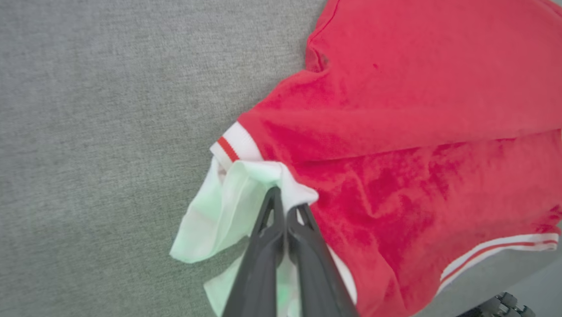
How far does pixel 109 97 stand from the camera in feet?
0.438

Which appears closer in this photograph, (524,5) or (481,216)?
(481,216)

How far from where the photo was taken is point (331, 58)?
0.157m

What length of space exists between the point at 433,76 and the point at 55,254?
26.0 cm

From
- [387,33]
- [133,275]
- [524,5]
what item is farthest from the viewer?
[524,5]

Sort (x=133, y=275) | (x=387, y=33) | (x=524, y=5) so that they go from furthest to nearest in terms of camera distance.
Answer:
(x=524, y=5), (x=387, y=33), (x=133, y=275)

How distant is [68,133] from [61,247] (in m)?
0.059

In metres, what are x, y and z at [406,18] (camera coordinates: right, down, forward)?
(0.094, -0.105, 0.176)

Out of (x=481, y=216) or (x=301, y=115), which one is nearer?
(x=301, y=115)

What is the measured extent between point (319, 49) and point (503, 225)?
0.658 feet

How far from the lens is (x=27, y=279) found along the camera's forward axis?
116 mm

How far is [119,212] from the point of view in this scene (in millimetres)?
127

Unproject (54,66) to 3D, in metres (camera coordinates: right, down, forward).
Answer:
(-0.126, -0.051, 0.131)

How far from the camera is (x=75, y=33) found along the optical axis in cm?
13.7

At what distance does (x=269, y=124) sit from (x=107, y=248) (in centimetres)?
10.7

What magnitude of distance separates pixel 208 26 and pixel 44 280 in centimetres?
16.6

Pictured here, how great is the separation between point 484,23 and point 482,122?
9.7cm

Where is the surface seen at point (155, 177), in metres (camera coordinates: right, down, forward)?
(-0.068, 0.011, 0.133)

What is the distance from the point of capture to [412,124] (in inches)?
6.16

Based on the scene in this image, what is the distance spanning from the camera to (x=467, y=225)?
172mm

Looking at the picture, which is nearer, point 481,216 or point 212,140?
point 212,140

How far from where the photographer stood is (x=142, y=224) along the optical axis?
129mm

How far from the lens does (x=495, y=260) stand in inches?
7.22
